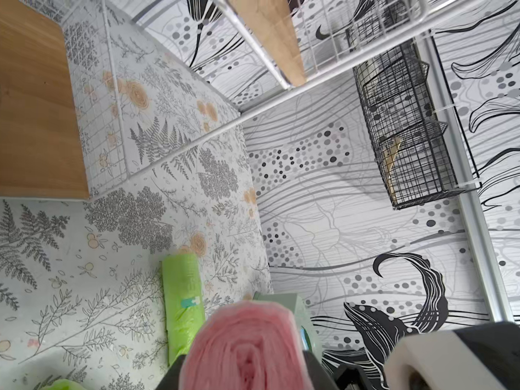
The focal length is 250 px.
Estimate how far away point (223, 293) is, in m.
0.472
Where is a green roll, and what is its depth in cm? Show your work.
Pixel: (181, 282)
Opposite edges: (165, 310), (203, 307)
Span in pixels = sqrt((203 - 165)^2 + (310 - 307)^2) = 38 px
Real span ≈ 5.0 cm
Distance from the camera = focal length * real span / span in pixels = 250 * 5.0 / 38 = 32.9 cm
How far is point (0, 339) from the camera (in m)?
0.198
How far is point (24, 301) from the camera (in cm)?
21.5
